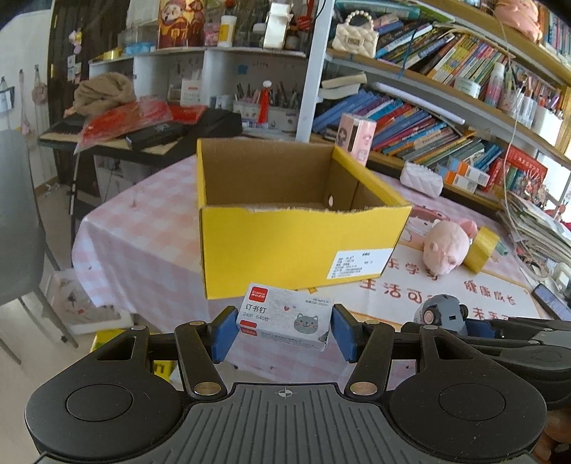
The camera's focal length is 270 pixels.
sensor-to-small staple box at 285,321 distance: 13.7cm
pixel 107,406 distance from lens: 4.5cm
the open box at 299,246 depth estimate: 27.4cm
pixel 219,186 depth from viewpoint: 42.8cm
farther from camera (the pink checked table at 142,228 vs pixel 131,301): Pixel 131,301
lens-to-pixel 221,25 distance: 65.5cm
